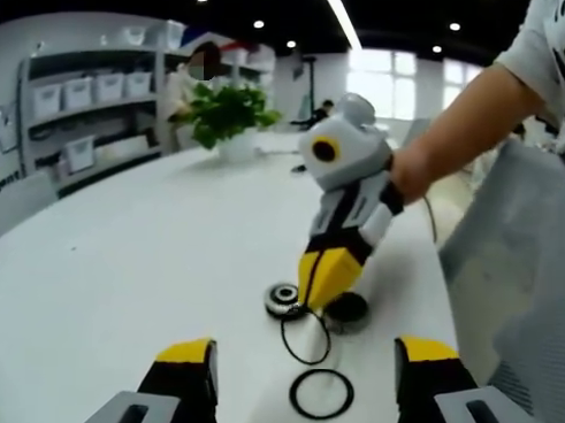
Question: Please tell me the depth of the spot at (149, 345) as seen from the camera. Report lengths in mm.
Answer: 178 mm.

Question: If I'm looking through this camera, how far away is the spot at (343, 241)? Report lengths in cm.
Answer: 18.1 cm.

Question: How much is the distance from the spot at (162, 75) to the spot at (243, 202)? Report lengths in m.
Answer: 2.393 m.

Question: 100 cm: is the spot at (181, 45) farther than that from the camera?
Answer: Yes.

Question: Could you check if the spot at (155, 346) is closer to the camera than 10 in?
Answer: Yes.

